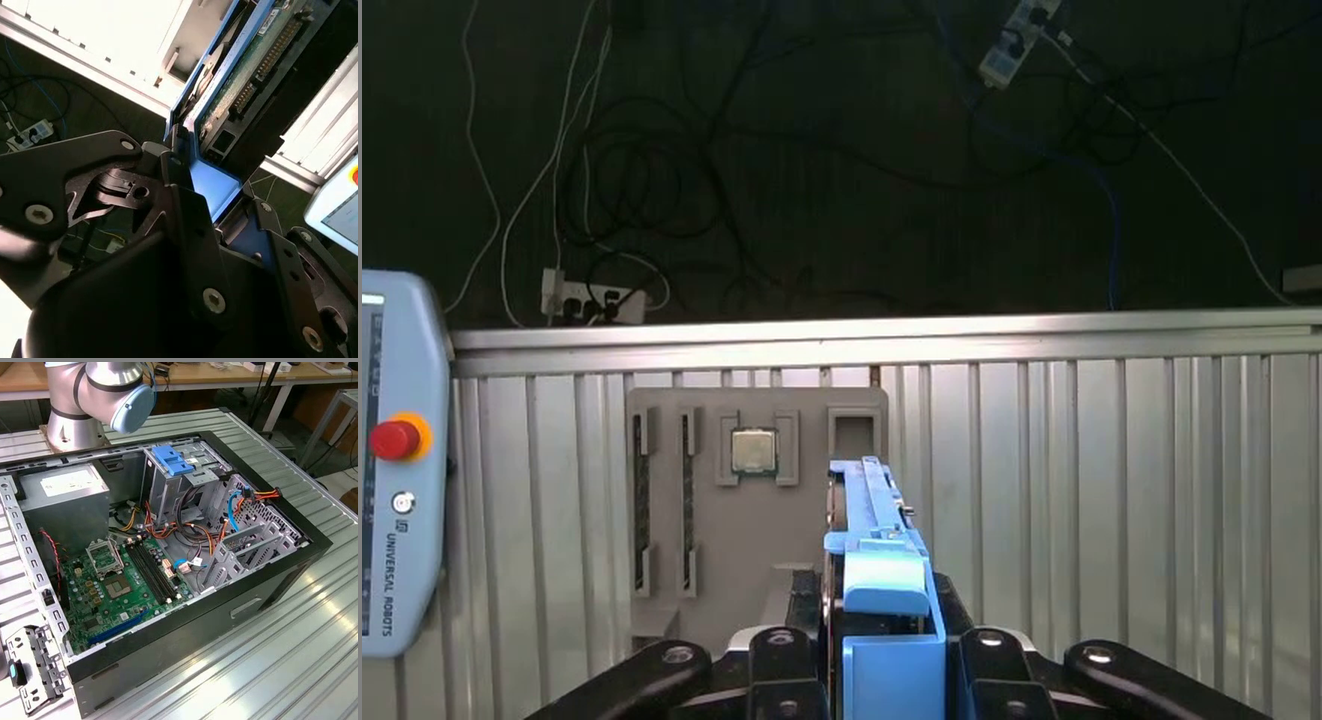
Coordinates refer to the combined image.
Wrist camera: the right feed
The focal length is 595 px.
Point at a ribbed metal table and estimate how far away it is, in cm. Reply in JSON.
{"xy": [1112, 483], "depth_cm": 48.4}
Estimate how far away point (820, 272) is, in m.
1.313
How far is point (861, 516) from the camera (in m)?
0.165
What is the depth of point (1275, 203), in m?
1.316
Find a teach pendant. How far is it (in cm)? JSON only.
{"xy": [393, 466], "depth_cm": 44.4}
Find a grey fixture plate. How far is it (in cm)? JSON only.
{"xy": [755, 510], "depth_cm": 47.2}
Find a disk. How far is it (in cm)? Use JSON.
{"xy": [873, 548], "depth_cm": 13.4}
